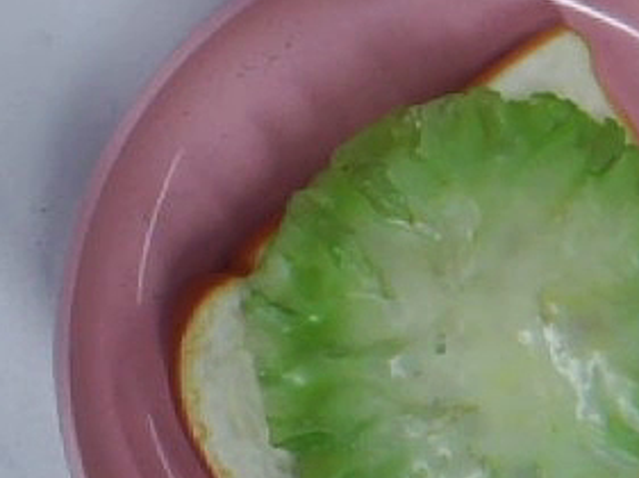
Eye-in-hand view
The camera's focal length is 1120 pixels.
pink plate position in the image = (117, 246)
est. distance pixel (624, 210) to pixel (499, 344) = 4.4 cm
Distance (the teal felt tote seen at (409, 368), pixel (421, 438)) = No teal felt tote visible
